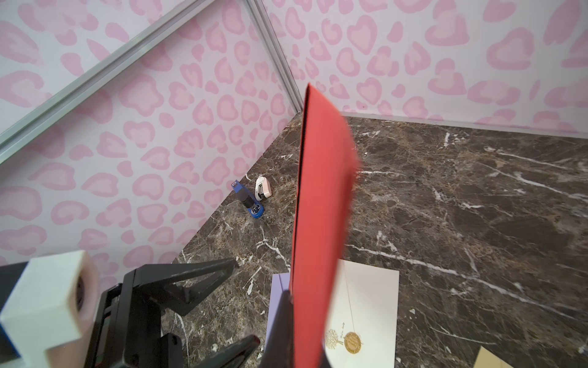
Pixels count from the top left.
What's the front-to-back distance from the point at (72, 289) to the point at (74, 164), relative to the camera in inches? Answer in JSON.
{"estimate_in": 14.1}

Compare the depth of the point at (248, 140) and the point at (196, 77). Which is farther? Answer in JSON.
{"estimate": "point at (248, 140)"}

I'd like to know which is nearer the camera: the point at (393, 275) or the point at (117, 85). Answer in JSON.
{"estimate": "point at (393, 275)"}

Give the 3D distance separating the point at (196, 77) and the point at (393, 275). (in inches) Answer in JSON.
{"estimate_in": 24.6}

